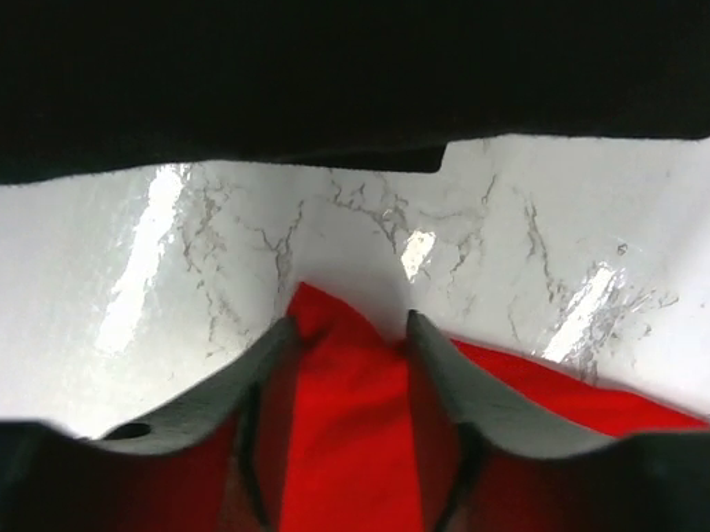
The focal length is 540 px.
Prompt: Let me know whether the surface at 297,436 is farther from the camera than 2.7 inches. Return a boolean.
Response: true

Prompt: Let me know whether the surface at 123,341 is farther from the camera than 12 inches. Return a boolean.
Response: false

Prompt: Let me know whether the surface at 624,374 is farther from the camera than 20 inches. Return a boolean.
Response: false

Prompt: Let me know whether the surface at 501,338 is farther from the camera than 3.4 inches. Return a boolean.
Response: true

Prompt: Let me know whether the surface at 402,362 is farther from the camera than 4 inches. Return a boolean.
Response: true

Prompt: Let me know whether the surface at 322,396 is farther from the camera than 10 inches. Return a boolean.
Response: false

